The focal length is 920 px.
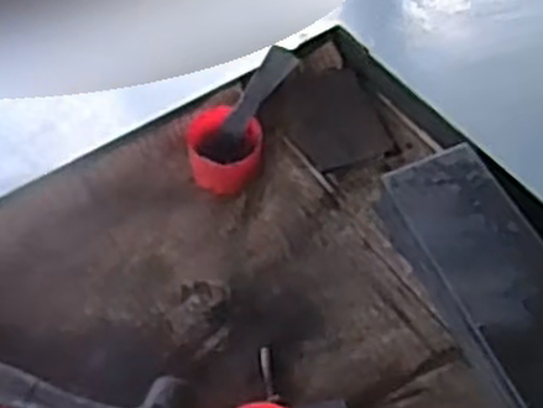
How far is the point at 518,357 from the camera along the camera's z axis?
0.644 meters

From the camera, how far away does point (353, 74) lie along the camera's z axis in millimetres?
881

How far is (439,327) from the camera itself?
733mm

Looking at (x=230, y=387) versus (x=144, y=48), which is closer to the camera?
(x=230, y=387)

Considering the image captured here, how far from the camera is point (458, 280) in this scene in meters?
0.698

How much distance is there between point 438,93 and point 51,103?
0.918 metres

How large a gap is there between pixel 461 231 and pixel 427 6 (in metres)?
1.585

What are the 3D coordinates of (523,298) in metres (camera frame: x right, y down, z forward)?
(0.180, 0.067, 0.675)

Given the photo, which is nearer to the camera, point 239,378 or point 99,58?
point 239,378

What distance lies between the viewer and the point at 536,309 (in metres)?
0.666

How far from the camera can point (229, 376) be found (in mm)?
722

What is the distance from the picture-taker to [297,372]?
71.6 cm

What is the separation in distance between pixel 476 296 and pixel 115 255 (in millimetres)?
303

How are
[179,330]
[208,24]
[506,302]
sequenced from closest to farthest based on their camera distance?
[506,302], [179,330], [208,24]

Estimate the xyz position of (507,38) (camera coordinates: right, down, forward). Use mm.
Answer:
(538, -377, 2110)

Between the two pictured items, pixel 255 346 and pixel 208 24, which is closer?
pixel 255 346

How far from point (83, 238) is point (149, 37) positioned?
131.6 cm

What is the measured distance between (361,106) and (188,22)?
121.6 cm

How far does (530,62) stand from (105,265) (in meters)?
1.560

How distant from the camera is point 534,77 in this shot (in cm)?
211.7

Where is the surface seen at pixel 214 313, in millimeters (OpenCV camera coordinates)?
(-47, 89, 760)

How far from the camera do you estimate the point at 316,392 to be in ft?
2.307

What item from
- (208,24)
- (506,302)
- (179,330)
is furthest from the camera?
(208,24)
